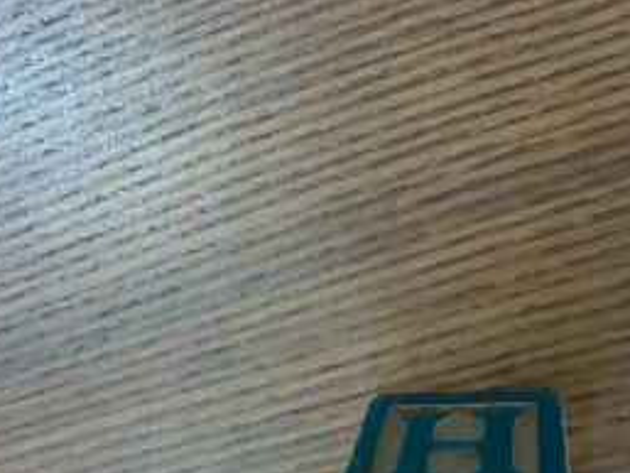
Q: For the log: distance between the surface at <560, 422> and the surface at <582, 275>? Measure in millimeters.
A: 22 mm
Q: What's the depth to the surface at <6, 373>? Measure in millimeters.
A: 140 mm
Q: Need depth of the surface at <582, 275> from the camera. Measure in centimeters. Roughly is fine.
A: 11 cm
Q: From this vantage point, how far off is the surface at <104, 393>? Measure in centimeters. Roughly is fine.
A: 14 cm
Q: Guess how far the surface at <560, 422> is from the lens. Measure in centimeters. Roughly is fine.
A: 11 cm
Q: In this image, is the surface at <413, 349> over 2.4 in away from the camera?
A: Yes
